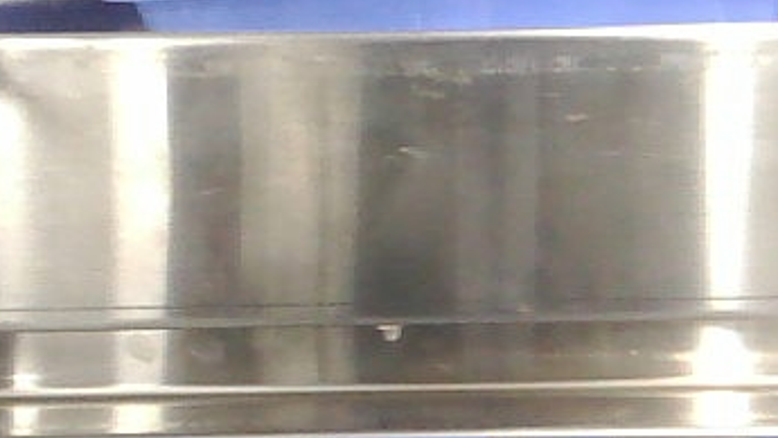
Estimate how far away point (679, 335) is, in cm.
29.9
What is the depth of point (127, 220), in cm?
25.8
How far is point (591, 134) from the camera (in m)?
0.254
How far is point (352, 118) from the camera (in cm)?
25.3
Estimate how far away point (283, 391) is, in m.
0.300
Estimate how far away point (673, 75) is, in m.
0.251
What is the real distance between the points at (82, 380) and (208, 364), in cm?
3.5
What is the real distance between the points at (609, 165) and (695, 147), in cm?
2.0
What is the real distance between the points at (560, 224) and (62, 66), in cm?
11.9
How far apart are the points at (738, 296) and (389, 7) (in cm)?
28.4
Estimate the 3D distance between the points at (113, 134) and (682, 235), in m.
0.133
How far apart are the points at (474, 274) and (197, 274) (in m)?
0.065
